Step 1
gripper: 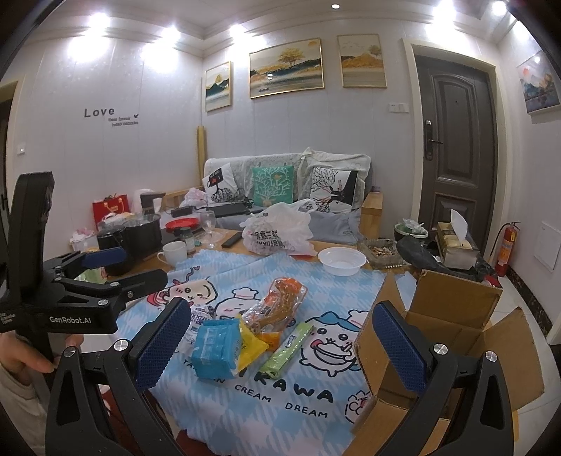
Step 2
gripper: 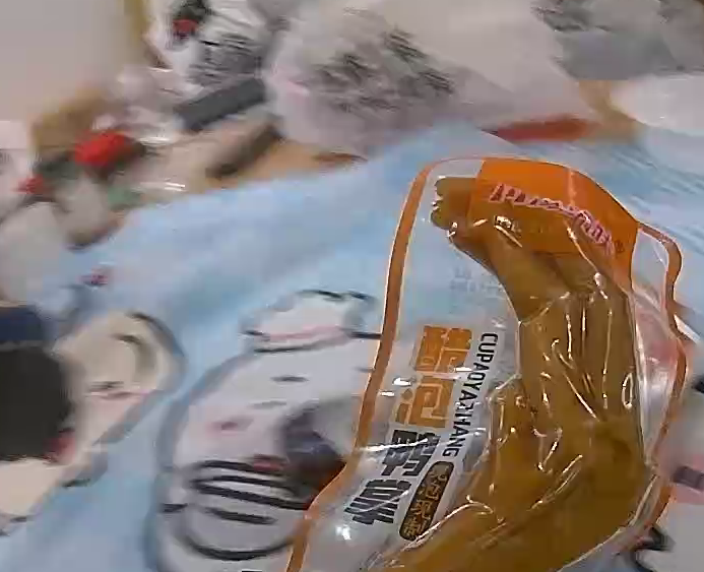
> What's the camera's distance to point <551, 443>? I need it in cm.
Roughly 11.2 centimetres.
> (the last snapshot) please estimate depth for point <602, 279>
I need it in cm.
Roughly 13.5 centimetres.
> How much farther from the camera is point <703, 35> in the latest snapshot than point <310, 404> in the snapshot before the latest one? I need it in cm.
77.5 centimetres.
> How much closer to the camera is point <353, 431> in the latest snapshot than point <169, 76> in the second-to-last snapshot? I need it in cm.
139.8 centimetres.
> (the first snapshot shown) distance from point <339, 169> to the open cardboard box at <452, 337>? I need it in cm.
Roughly 159.5 centimetres.
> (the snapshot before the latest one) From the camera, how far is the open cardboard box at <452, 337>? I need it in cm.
Roughly 20.9 centimetres.
